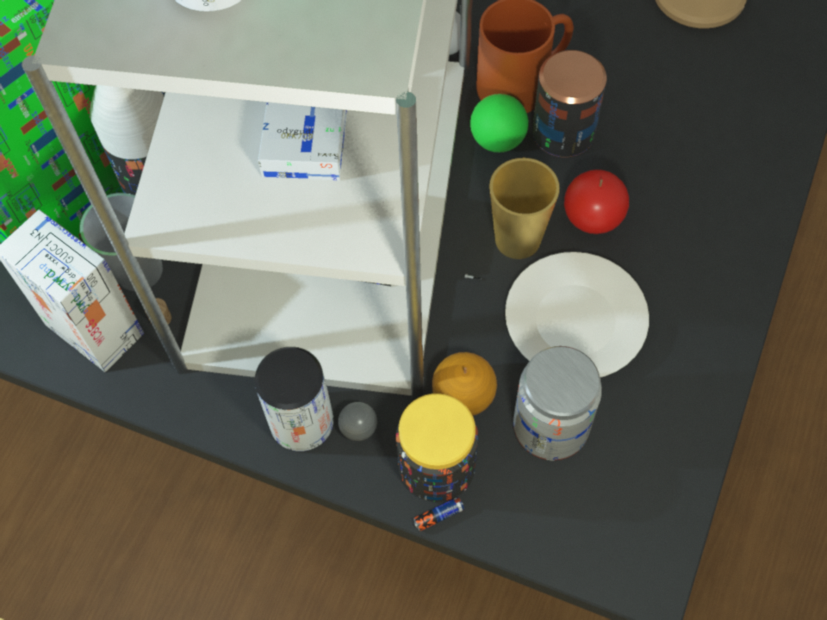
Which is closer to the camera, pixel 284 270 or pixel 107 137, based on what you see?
pixel 284 270

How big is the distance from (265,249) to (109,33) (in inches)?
10.14

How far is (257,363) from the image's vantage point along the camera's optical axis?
119.9 centimetres

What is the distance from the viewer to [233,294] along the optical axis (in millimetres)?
1238

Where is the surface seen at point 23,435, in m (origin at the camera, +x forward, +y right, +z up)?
(2.134, -0.734, -0.236)

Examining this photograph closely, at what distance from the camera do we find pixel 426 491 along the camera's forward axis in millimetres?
1114

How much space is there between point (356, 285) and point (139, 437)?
103.1cm

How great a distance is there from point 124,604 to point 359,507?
1.007 meters

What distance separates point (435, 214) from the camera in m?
1.280

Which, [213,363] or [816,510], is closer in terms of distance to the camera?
[213,363]

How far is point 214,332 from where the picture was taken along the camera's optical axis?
3.993ft

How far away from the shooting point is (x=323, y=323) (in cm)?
122.0

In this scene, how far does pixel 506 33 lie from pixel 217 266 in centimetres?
44.3

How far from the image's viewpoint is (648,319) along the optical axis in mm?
1214

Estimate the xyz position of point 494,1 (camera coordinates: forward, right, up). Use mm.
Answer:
(1444, 104, 393)

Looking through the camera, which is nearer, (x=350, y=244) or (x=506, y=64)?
(x=350, y=244)

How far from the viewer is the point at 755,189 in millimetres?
1308
